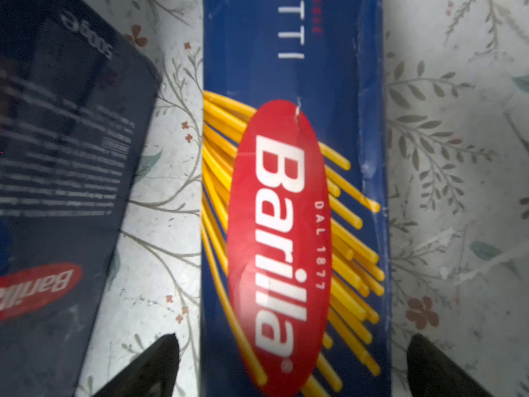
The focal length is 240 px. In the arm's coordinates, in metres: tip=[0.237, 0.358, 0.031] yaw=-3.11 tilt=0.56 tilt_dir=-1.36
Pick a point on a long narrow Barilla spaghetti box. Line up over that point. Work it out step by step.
Long narrow Barilla spaghetti box: pixel (296, 364)
Where the gripper would land: (289, 348)
Error right in the picture ≈ 0.004 m
Error up in the picture ≈ 0.007 m, ignoring height (the point only appears below the landing spot because of the viewpoint)
Picture right, in the arm's axes = (cos(yaw), sin(yaw)) = (cos(-3.11), sin(-3.11)) = (-1.000, -0.032)
Picture up, in the arm's axes = (-sin(yaw), cos(yaw)) = (0.032, -1.000)
Move = error right × picture right + error up × picture up = 0.004 × (-1.000, -0.032) + 0.007 × (0.032, -1.000) = (-0.004, -0.007) m
New position = tip + move = (0.237, 0.358) + (-0.004, -0.007) = (0.233, 0.351) m
Distance to move = √((-0.004)² + (-0.007)²) = 0.008 m
Already lined up (within 0.02 m)? 0.008 < 0.02, so yes
